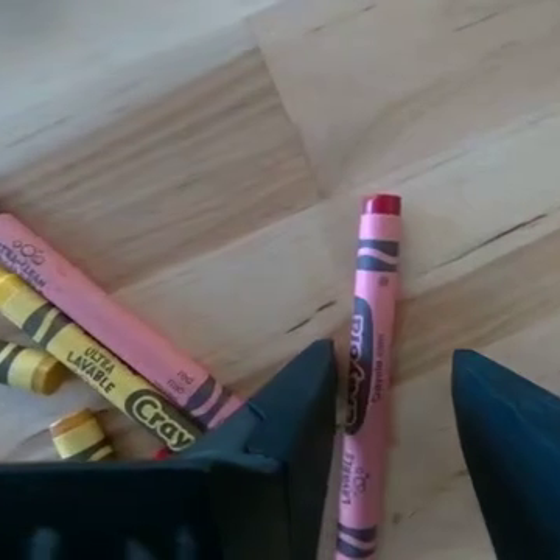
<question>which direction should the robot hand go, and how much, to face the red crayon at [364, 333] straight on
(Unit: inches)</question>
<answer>Left 0.3 inches; up 0.3 inches.</answer>
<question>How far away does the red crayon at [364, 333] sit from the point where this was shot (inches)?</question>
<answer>4.2 inches.</answer>
